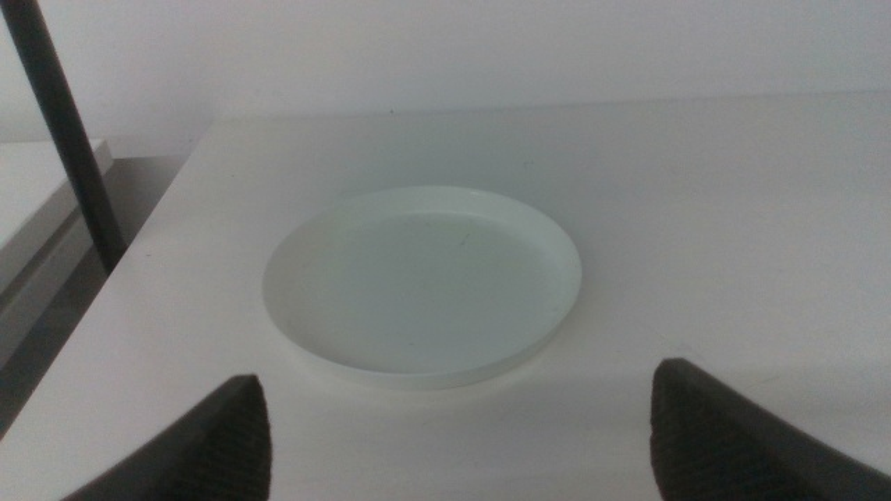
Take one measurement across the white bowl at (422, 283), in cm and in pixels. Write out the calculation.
Actual size: about 18.2 cm
Opposite edges: (263, 287), (578, 287)
Apparent size = 578 - 263 = 315 px
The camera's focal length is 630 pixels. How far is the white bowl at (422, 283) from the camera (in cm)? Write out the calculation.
Depth = focal length * actual size / apparent size = 630 * 18.2 / 315 = 36.4 cm
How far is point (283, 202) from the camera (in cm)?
49.1
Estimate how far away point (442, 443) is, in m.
0.289
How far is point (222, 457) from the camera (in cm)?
9.7
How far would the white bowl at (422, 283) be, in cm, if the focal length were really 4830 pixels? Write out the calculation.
Depth = focal length * actual size / apparent size = 4830 * 18.2 / 315 = 279.1 cm
